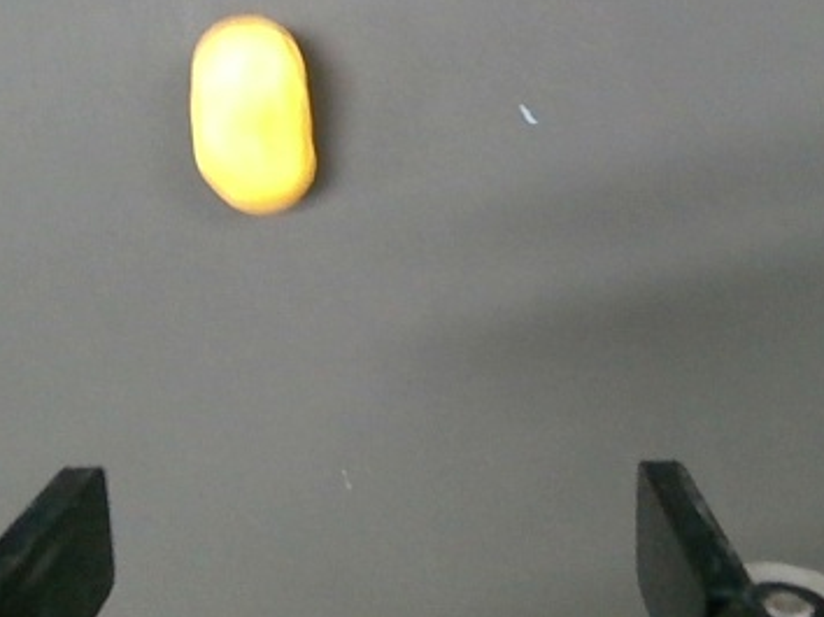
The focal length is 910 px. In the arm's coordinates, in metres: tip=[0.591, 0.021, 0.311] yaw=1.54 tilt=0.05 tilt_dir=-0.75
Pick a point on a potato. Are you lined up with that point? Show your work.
Potato: at (252, 112)
Where the gripper would land: (433, 225)
Error right in the picture ≈ -0.081 m
Error up in the picture ≈ 0.064 m
Picture right, in the arm's axes = (cos(yaw), sin(yaw)) = (cos(1.54), sin(1.54)) = (0.031, 1.000)
Picture up, in the arm's axes = (-sin(yaw), cos(yaw)) = (-1.000, 0.031)
Move = error right × picture right + error up × picture up = -0.081 × (0.031, 1.000) + 0.064 × (-1.000, 0.031) = (-0.067, -0.079) m
Target = tip + move = (0.591, 0.021) + (-0.067, -0.079) = (0.524, -0.058) m
Distance to move = √((-0.067)² + (-0.079)²) = 0.104 m
Lined up (within 0.02 m)? 0.104 ≥ 0.02, so no
